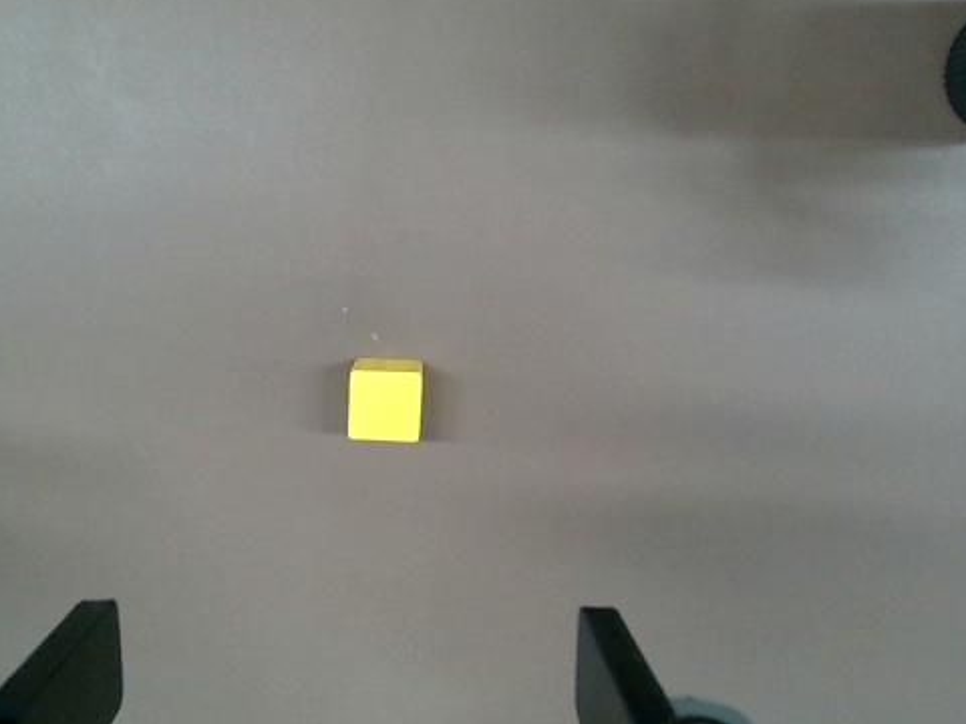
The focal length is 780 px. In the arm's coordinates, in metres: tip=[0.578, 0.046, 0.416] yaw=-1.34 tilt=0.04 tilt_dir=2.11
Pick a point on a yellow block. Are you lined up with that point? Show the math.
Yellow block: pixel (387, 389)
Going straight down, the gripper lands at: (408, 350)
Offset right in the picture ≈ -0.013 m
Offset up in the picture ≈ -0.019 m
Picture right, in the arm's axes = (cos(yaw), sin(yaw)) = (cos(-1.34), sin(-1.34)) = (0.229, -0.973)
Picture up, in the arm's axes = (-sin(yaw), cos(yaw)) = (0.973, 0.229)
Move = offset right × picture right + offset up × picture up = -0.013 × (0.229, -0.973) + (-0.019) × (0.973, 0.229) = (-0.021, 0.008) m
Target = tip + move = (0.578, 0.046) + (-0.021, 0.008) = (0.557, 0.054) m
Distance to move = √((-0.021)² + 0.008²) = 0.022 m
Lined up (within 0.02 m)? 0.022 ≥ 0.02, so no
